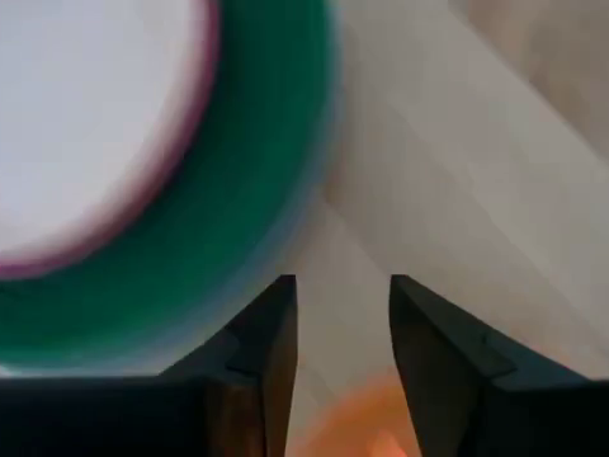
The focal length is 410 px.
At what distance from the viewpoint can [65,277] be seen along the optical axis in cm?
17.4

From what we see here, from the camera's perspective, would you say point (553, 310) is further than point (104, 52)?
No

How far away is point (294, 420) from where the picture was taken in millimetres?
175

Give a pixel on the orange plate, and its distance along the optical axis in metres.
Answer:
(343, 425), 0.169 metres

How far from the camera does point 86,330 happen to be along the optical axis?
170 mm

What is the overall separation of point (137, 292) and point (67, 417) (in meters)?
0.14

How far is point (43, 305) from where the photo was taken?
175 mm

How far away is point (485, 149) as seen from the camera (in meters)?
0.17

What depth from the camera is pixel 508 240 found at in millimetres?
161

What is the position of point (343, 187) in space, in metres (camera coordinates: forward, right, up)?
(0.179, 0.017, 0.018)

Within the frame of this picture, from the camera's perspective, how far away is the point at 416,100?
0.17m

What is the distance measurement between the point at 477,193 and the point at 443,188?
1.3 centimetres

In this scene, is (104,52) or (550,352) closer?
(550,352)

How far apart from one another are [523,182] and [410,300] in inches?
3.98

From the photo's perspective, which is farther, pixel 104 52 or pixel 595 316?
pixel 104 52

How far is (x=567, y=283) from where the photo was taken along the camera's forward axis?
154mm

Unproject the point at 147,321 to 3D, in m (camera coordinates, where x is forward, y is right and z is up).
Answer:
(0.167, -0.063, -0.038)

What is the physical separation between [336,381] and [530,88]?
0.466ft
